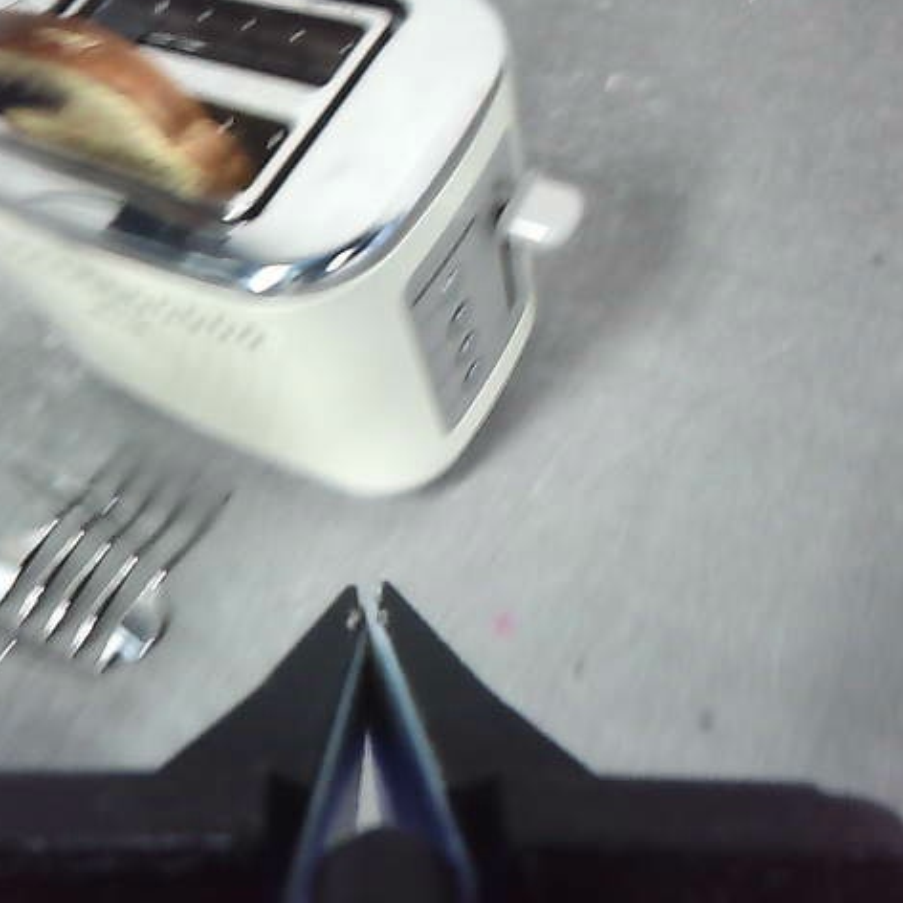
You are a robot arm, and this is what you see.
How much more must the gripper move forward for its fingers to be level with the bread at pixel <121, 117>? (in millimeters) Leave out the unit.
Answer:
215
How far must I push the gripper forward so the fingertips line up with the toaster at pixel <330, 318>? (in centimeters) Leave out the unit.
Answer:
18.2
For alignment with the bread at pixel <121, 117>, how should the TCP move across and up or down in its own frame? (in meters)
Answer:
left by 0.086; up by 0.068
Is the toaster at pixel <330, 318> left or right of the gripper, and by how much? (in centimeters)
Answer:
left by 1.4
